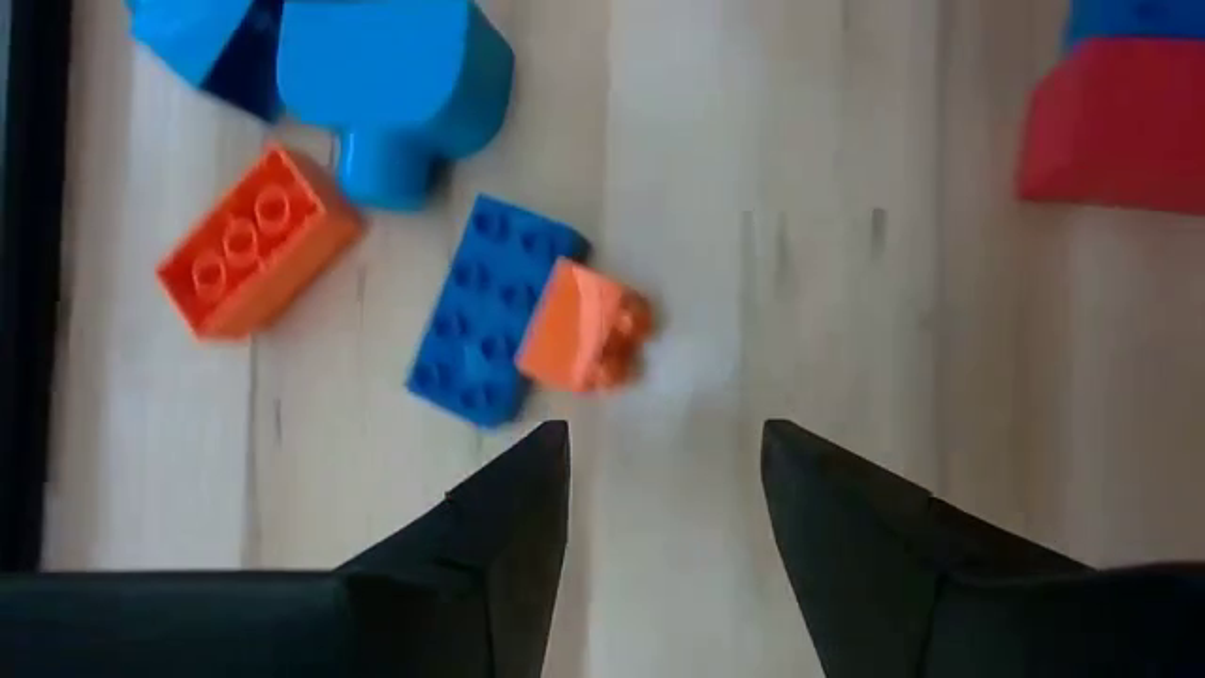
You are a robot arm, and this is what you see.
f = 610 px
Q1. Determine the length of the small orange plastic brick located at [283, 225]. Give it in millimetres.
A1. Roughly 67 millimetres.

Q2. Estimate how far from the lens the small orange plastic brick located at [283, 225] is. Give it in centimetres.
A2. Around 19.4 centimetres.

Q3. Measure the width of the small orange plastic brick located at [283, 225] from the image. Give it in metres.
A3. Around 0.037 metres, I'd say.

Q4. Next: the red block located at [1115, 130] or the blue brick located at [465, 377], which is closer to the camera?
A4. the red block

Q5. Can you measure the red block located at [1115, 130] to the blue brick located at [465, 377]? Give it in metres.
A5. The distance is about 0.171 metres.

